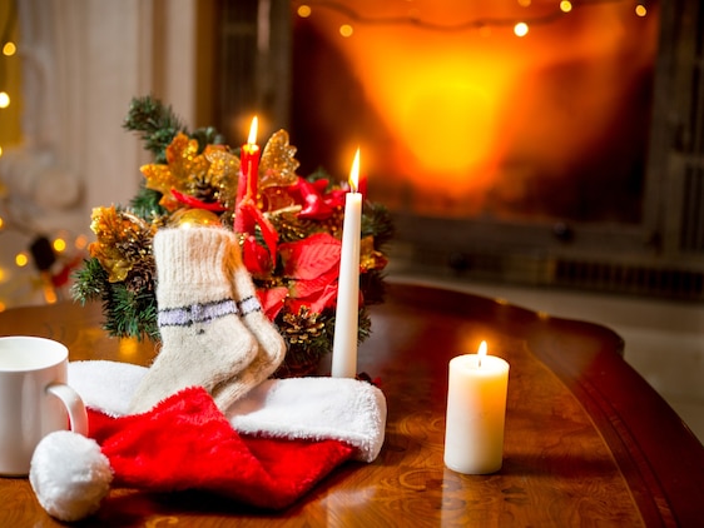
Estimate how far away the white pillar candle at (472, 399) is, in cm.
83.2
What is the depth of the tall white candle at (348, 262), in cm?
89.8
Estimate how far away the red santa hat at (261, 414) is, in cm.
80.7
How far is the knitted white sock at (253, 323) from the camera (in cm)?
90.8
